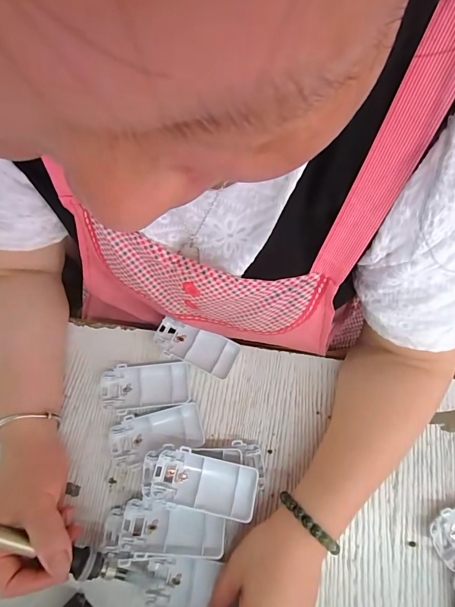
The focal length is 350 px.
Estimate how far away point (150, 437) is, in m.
0.35
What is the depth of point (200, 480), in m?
0.32
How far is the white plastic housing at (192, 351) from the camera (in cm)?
39.3
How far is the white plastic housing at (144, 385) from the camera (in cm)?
37.8
